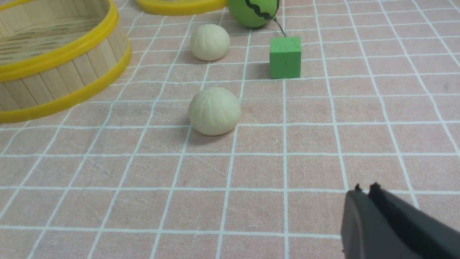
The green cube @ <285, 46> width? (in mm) 36 millimetres
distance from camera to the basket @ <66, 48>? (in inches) 14.5 inches
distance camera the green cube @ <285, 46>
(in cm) 38.3 centimetres
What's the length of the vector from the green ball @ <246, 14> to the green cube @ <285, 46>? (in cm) 11.4 centimetres
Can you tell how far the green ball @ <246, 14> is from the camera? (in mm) 465 millimetres
